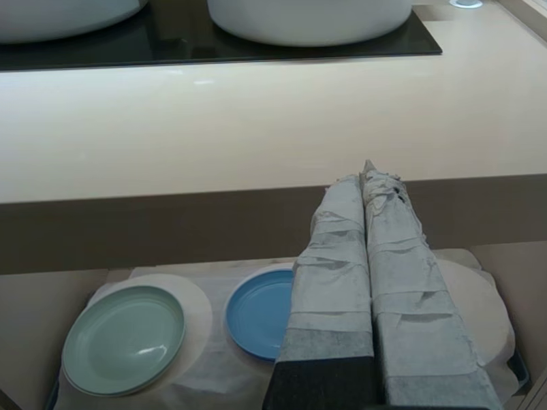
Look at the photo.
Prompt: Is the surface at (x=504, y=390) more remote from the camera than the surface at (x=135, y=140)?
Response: Yes.

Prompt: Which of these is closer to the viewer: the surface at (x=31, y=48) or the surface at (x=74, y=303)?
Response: Closer: the surface at (x=31, y=48)

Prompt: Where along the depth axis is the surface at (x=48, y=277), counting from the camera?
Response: It's 77.2 cm away.

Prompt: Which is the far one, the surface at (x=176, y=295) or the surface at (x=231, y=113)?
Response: Probably the surface at (x=176, y=295).

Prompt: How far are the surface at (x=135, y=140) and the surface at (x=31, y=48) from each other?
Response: Around 33.2 cm, point to point.

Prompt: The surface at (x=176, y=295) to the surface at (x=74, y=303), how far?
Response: approx 19.1 cm

